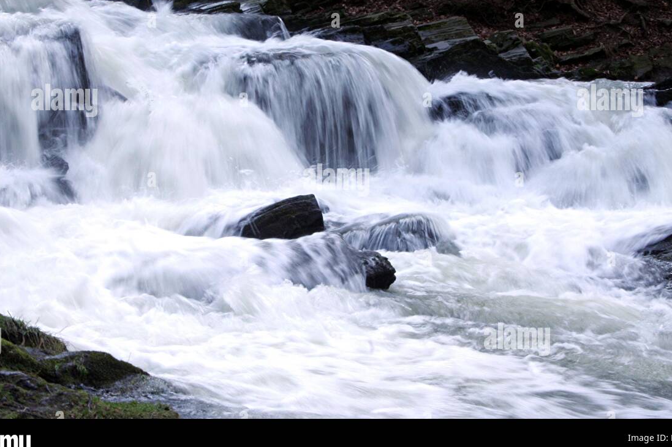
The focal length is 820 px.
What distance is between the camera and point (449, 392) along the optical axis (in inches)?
218

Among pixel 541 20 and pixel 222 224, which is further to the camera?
pixel 541 20

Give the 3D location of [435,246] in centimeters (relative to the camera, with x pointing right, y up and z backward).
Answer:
(117, -27, -967)

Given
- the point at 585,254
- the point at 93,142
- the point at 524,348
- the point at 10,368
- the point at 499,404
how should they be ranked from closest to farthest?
the point at 10,368 < the point at 499,404 < the point at 524,348 < the point at 585,254 < the point at 93,142

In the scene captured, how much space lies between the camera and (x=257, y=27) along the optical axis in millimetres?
15731

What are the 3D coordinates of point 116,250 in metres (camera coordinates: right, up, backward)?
(-2.28, -0.28, -8.48)

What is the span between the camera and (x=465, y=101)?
14314 mm

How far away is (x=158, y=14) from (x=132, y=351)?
37.1 ft

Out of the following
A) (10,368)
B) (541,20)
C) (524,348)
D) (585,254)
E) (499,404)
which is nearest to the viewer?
(10,368)

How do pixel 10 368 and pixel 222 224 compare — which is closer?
pixel 10 368

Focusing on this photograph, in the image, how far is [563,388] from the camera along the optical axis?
5815 millimetres

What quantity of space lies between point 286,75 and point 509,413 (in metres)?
9.50

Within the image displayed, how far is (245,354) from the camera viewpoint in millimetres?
6082

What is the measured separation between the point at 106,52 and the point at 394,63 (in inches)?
196

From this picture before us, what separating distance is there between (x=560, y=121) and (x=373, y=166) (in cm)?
336

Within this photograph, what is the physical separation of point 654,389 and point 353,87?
8.92 m

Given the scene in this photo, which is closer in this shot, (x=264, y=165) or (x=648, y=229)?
(x=648, y=229)

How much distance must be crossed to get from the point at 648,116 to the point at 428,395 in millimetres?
10405

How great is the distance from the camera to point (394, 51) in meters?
15.7

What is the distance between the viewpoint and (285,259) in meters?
8.20

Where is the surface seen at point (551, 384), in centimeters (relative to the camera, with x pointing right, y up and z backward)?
(154, -115, -587)

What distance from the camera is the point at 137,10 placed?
1580 cm

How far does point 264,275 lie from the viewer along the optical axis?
7890mm
